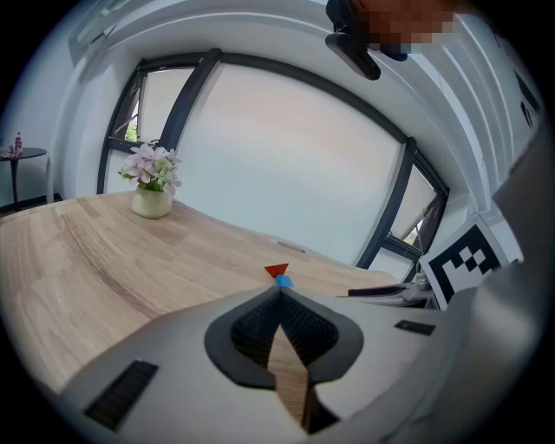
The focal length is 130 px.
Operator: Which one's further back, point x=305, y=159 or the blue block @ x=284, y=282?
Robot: point x=305, y=159
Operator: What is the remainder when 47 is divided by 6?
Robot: The remainder is 5.
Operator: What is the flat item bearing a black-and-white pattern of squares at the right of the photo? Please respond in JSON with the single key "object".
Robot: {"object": "fiducial marker"}
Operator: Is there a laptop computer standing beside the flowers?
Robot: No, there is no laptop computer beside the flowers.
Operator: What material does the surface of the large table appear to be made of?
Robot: The surface of the table appears to be made of wood.
